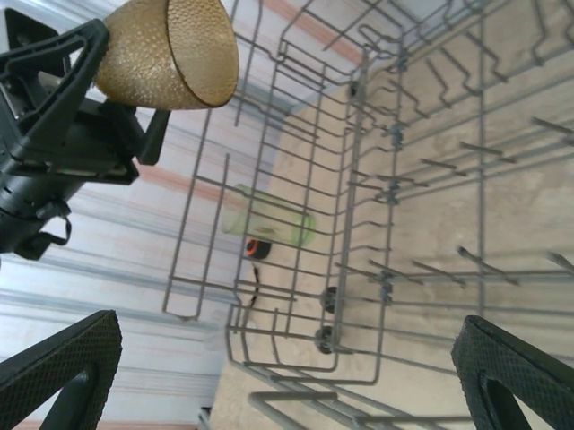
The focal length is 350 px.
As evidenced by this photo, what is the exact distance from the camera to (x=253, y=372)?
336 millimetres

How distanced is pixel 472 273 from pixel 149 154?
11.56 inches

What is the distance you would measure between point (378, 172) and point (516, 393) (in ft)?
1.452

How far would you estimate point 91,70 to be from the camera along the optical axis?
0.667ft

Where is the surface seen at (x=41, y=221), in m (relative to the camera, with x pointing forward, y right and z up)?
(0.279, -0.194, -0.007)

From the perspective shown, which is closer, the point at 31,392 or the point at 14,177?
the point at 31,392

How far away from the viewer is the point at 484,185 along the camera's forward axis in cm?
35.3

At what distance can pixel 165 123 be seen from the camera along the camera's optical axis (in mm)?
267

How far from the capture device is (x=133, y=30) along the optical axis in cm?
19.2

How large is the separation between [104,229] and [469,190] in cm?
66.3

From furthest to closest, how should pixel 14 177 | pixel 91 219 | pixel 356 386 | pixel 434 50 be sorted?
pixel 91 219 > pixel 434 50 > pixel 356 386 > pixel 14 177

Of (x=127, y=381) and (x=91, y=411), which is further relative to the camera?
(x=127, y=381)

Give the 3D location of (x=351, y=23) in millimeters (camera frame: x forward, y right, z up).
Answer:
(549, 103, 296)

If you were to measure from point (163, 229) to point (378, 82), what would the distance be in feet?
1.725

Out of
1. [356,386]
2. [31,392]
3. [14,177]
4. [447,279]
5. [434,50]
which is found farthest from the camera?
[434,50]

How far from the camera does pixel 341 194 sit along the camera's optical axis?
52.0 centimetres

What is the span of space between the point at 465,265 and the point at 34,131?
367 millimetres

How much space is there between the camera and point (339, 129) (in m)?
0.629

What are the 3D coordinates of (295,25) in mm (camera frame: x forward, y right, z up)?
(602, 18, 321)

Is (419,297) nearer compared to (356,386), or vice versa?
(419,297)

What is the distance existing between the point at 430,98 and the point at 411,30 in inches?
4.51

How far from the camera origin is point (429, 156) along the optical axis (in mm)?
425

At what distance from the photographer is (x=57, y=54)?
0.697 feet
